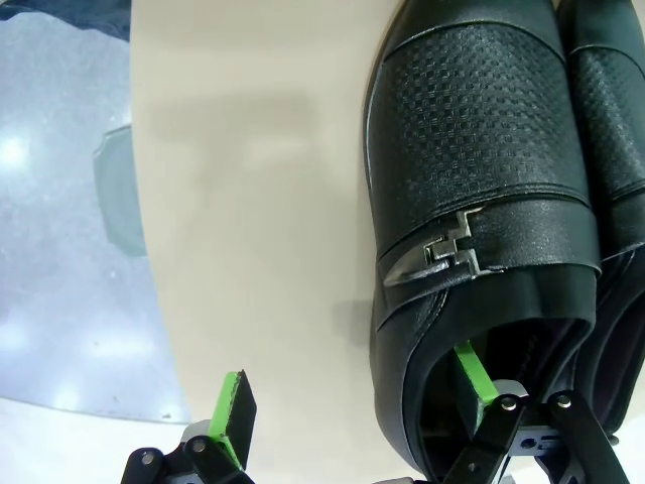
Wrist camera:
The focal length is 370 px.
- Which of the two, the spot at (291,68) or the spot at (313,418), is further from the camera?
(A) the spot at (313,418)
(B) the spot at (291,68)
- A
- Check whether the distance from the camera to the spot at (529,39) exceeds 55 mm.
(A) No
(B) Yes
- B
- quick check: the spot at (38,265) or the spot at (608,425) closer to cam?
(A) the spot at (608,425)
(B) the spot at (38,265)
- A
- Quick one: the spot at (225,150) nearer the lens than the spot at (482,310)?
(A) No
(B) Yes
- A
- distance from the spot at (482,310) to the spot at (313,418)?
(A) 272 mm
(B) 105 mm
(C) 169 mm
(D) 66 mm
- C
